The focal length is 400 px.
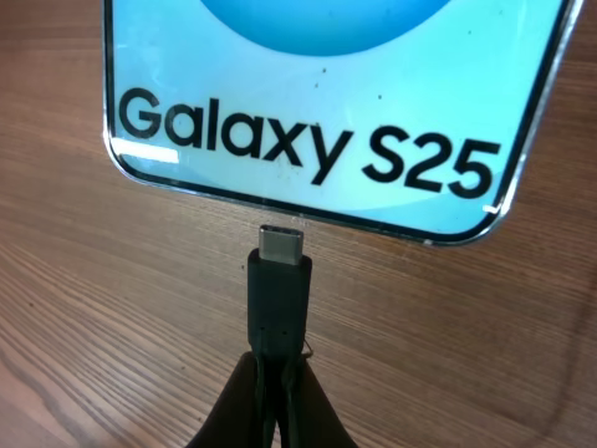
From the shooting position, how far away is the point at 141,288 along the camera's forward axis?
36.3 centimetres

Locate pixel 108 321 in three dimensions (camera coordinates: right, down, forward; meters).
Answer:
(-0.179, 0.092, 0.370)

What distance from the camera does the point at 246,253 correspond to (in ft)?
1.096

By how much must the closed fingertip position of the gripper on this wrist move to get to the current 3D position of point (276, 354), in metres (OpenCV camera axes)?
(0.001, -0.007, -0.007)

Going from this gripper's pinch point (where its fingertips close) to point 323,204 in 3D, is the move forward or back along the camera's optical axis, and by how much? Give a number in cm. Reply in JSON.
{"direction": "back", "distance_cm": 2.6}

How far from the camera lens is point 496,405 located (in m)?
0.261

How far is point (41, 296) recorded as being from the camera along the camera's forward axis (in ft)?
1.324

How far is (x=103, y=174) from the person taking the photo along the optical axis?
402 mm

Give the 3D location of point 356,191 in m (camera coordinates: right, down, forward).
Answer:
(0.009, -0.005, 0.066)

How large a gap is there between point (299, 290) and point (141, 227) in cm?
32.7

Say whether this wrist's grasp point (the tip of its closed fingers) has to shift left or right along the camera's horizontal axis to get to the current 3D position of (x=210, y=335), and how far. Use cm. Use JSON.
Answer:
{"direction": "left", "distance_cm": 6.7}

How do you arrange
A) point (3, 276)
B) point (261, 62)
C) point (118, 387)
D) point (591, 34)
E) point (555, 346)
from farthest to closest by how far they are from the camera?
point (3, 276)
point (118, 387)
point (591, 34)
point (555, 346)
point (261, 62)

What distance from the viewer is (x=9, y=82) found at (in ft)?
1.581

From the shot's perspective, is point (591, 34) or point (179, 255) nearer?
point (591, 34)

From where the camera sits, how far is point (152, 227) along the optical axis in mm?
371

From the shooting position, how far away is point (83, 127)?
0.423 meters

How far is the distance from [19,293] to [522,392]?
1.540 feet

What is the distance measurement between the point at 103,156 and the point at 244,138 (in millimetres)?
394

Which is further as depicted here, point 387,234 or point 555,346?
point 555,346

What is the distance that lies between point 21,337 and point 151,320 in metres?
0.169

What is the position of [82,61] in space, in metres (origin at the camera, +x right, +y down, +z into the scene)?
(-0.245, -0.185, 0.441)

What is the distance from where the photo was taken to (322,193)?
0.068 metres

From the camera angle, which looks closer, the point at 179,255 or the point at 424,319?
the point at 424,319

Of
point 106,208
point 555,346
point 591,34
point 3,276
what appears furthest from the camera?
point 3,276

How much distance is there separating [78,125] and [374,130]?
45.3 centimetres

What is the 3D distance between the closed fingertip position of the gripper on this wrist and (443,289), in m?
0.214

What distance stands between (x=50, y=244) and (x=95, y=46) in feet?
0.744
